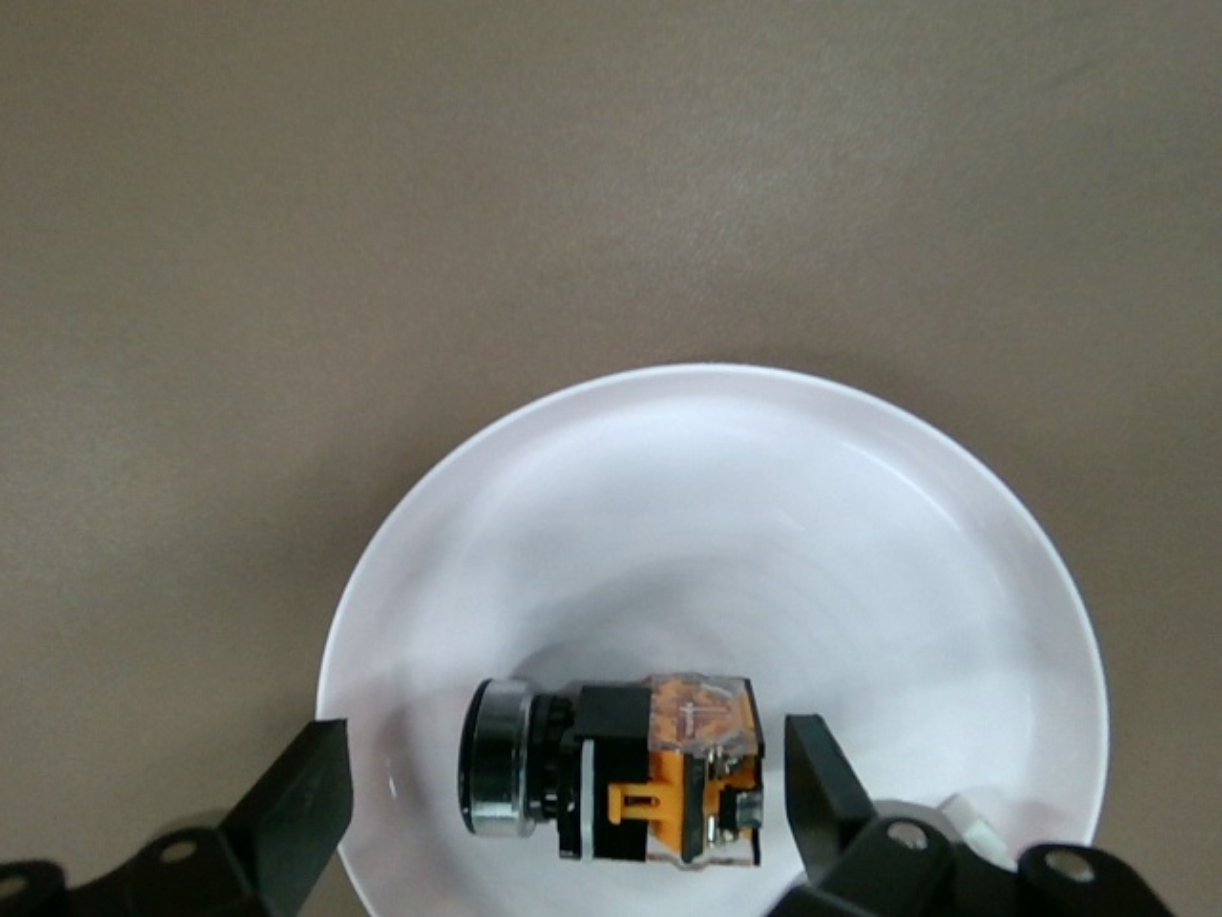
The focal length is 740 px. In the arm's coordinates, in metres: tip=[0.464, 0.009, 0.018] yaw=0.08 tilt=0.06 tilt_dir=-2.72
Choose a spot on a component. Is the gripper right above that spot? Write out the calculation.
Component: pixel (642, 768)
Going straight down, the gripper lands at: (566, 730)
Gap right in the picture ≈ 0.017 m
Gap up in the picture ≈ -0.005 m
Picture right, in the arm's axes = (cos(yaw), sin(yaw)) = (cos(0.08), sin(0.08)) = (0.997, 0.080)
Picture up, in the arm's axes = (-sin(yaw), cos(yaw)) = (-0.080, 0.997)
Move = gap right × picture right + gap up × picture up = 0.017 × (0.997, 0.080) + (-0.005) × (-0.080, 0.997) = (0.017, -0.004) m
Target = tip + move = (0.464, 0.009) + (0.017, -0.004) = (0.481, 0.005) m
Length of the move = √(0.017² + (-0.004)²) = 0.017 m
Lined up (within 0.02 m)? 0.017 < 0.02, so yes
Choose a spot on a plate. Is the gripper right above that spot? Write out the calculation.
Plate: pixel (770, 526)
Going straight down, the gripper lands at: (566, 730)
Gap right in the picture ≈ 0.047 m
Gap up in the picture ≈ 0.041 m
Picture right, in the arm's axes = (cos(yaw), sin(yaw)) = (cos(0.08), sin(0.08)) = (0.997, 0.080)
Picture up, in the arm's axes = (-sin(yaw), cos(yaw)) = (-0.080, 0.997)
Move = gap right × picture right + gap up × picture up = 0.047 × (0.997, 0.080) + 0.041 × (-0.080, 0.997) = (0.044, 0.045) m
Target = tip + move = (0.464, 0.009) + (0.044, 0.045) = (0.508, 0.054) m
Length of the move = √(0.044² + 0.045²) = 0.063 m
Lined up (within 0.02 m)? 0.063 ≥ 0.02, so no
